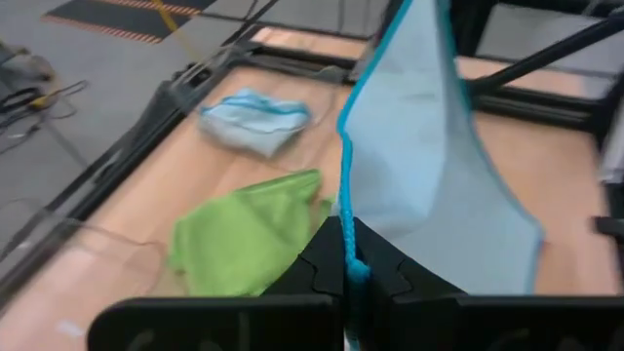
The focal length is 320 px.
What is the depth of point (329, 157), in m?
0.547
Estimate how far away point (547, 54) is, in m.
0.486
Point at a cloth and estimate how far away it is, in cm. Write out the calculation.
Position in the image: (252, 121)
Edge pixels: (203, 109), (296, 133)
Apparent span = √((296 − 203)² + (133 − 109)²) = 96 px
True span ≈ 17.9 cm
Depth = focal length × true span ÷ apparent span = 320 × 17.9 ÷ 96 = 59.7 cm
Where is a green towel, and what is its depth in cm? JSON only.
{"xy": [241, 238], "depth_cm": 41.2}
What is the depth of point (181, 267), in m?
0.412
